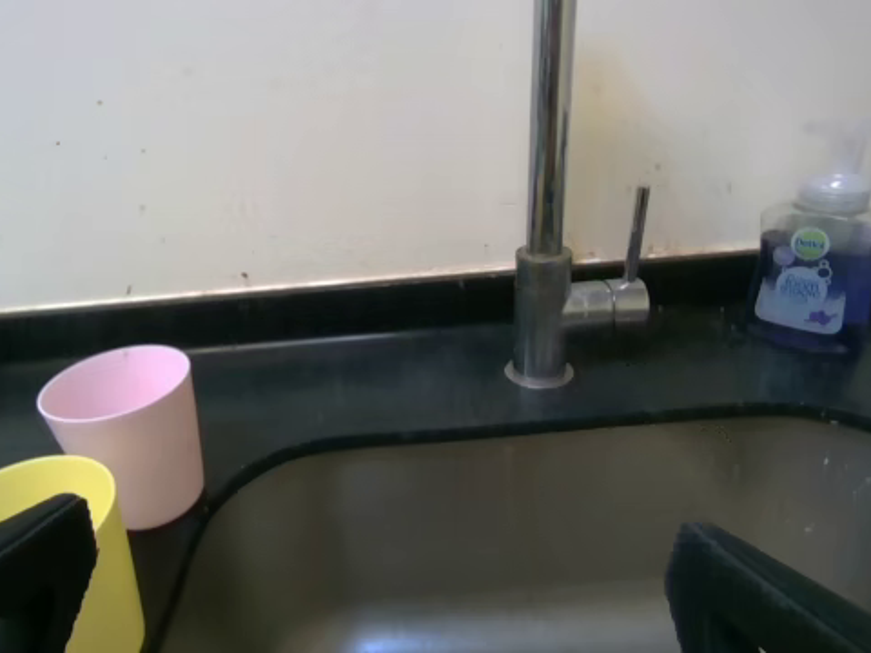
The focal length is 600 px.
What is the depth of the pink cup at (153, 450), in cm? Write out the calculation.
True size ≈ 10.0 cm
Endpoints: (97, 356), (188, 509)
Size in the image = sqrt((188 - 97)^2 + (509 - 356)^2) = 178 px
Distance = focal length * true size / size in the image = 600 * 10.0 / 178 = 33.7 cm
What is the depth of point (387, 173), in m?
0.460
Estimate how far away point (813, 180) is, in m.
0.399
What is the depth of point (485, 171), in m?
0.461
